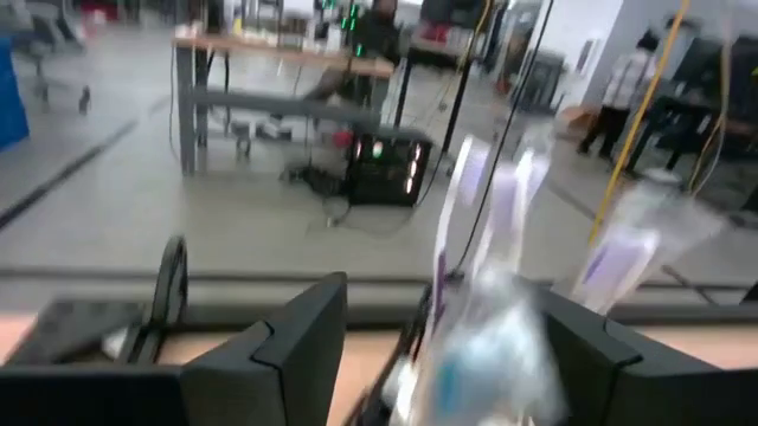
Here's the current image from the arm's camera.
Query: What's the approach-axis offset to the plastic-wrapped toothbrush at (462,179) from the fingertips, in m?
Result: Around 0.117 meters to go.
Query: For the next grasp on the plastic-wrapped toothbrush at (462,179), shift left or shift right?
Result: That's right.
